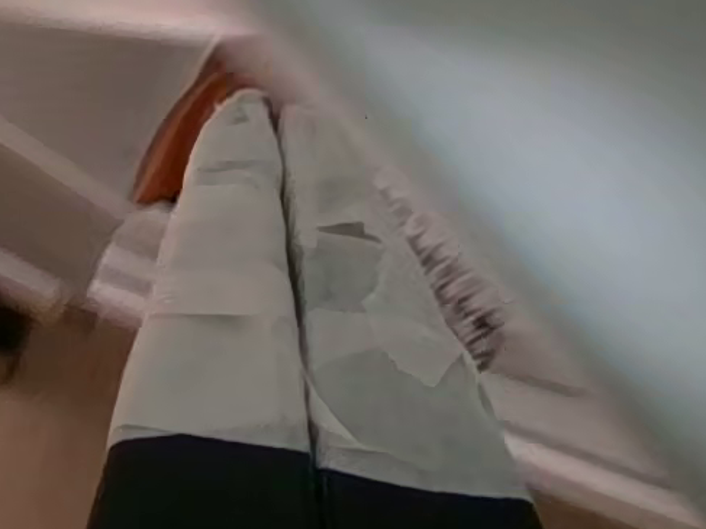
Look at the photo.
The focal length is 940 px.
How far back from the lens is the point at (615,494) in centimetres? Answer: 73.8
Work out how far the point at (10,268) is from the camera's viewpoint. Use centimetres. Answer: 93.4
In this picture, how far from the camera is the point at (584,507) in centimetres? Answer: 81.6
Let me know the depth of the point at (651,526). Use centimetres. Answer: 76.7
